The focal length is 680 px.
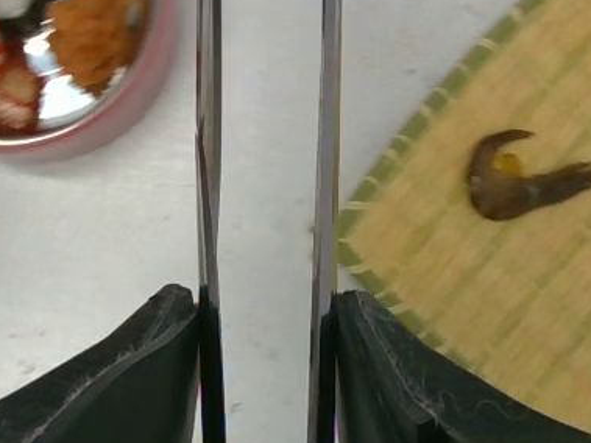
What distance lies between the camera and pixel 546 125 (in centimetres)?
36.8

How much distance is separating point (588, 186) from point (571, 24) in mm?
87

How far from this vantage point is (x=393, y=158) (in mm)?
353

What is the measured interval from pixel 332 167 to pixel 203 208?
7.2cm

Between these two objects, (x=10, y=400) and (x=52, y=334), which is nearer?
(x=10, y=400)

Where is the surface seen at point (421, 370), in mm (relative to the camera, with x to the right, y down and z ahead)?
(17, 21, 94)

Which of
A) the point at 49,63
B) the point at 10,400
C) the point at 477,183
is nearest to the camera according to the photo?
the point at 10,400

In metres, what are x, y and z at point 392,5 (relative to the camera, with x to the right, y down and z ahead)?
(0.052, -0.116, 0.364)

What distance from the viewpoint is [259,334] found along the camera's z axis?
14.18 inches

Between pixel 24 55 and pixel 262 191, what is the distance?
0.449 feet

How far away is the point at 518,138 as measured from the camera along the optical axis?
35.9cm

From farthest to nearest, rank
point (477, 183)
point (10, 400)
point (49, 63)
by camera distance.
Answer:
1. point (477, 183)
2. point (49, 63)
3. point (10, 400)

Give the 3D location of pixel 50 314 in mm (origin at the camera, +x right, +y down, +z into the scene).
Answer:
(-127, 48, 348)

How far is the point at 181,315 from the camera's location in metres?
0.12

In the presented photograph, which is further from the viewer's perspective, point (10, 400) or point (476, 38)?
point (476, 38)

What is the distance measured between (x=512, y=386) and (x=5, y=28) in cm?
31.7

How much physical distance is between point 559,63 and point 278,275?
0.620ft

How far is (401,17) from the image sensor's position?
0.36 meters

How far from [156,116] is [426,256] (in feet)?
0.52

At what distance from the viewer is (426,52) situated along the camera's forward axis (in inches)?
14.45

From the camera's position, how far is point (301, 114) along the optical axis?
0.36 m

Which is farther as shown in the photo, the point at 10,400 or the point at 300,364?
the point at 300,364

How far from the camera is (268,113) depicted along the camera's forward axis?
1.176ft
